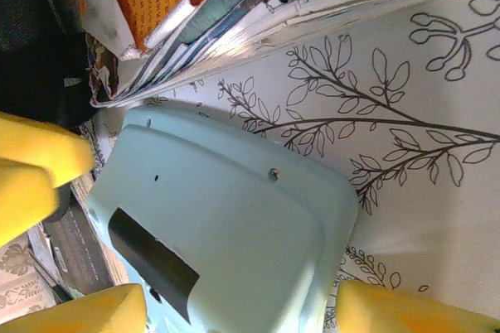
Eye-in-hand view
Up or down, in the image from the gripper's camera, to point the fingers at the case?
up

